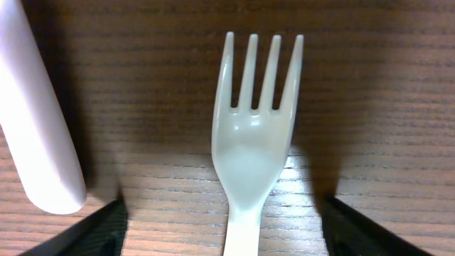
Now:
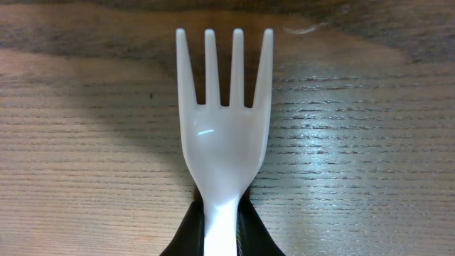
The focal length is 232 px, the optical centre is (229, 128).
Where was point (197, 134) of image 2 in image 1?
moved
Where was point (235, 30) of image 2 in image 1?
moved
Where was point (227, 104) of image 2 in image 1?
moved
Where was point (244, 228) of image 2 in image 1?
on the gripper
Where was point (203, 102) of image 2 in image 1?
moved
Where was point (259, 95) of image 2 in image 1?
moved
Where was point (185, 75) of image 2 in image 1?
moved
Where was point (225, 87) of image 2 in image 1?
moved
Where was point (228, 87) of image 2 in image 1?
moved
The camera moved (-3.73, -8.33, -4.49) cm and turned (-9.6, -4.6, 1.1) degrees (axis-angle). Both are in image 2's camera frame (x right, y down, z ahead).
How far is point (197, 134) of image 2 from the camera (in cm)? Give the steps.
Same point in image 1: it moved, so can't triangulate
Estimated depth ~ 7.2 cm
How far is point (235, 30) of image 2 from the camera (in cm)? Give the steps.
Same point in image 1: it moved, so can't triangulate
Estimated depth ~ 5.4 cm
